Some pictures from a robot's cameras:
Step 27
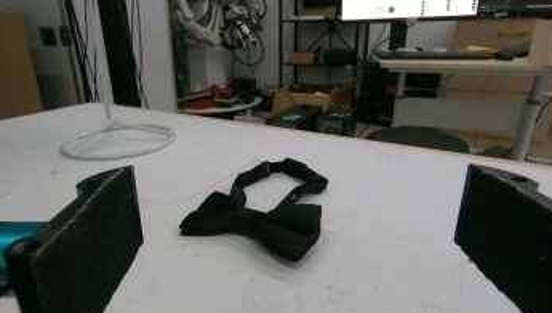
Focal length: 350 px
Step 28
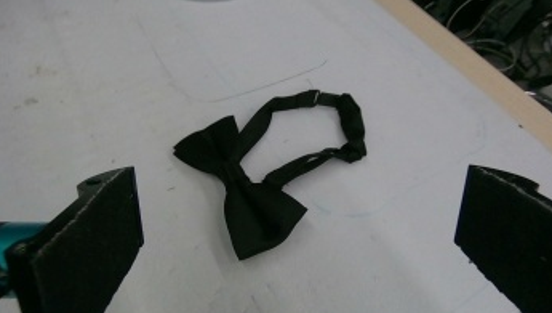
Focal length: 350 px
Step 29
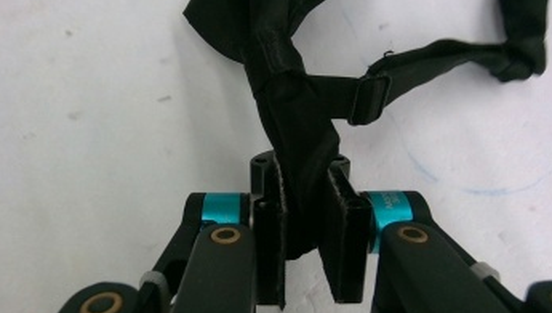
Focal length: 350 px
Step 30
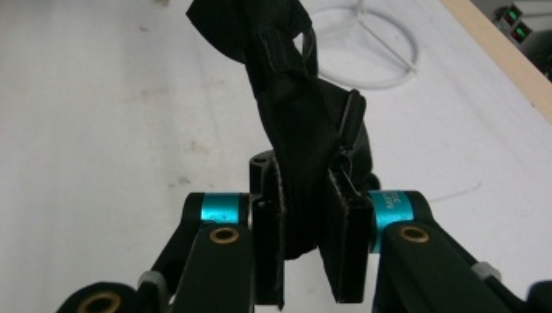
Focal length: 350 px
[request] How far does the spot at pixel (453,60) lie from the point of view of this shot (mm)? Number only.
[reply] 380
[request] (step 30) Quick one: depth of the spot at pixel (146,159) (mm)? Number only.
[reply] 263
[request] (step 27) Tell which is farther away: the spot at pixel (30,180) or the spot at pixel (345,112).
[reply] spot at pixel (345,112)
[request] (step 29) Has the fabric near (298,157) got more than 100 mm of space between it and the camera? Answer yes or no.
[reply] no
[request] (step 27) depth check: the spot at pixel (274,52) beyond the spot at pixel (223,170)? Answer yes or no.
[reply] yes
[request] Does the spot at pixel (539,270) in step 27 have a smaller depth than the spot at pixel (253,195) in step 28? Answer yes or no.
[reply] yes
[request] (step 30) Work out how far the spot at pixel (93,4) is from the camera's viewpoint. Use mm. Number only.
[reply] 368
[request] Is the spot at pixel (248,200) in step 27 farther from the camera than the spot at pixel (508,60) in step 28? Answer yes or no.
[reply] no
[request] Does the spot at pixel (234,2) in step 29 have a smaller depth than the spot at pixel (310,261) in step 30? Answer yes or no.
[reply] yes
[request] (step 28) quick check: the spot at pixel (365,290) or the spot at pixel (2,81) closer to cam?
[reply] spot at pixel (365,290)
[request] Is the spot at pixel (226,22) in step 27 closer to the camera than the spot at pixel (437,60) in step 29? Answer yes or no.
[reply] no
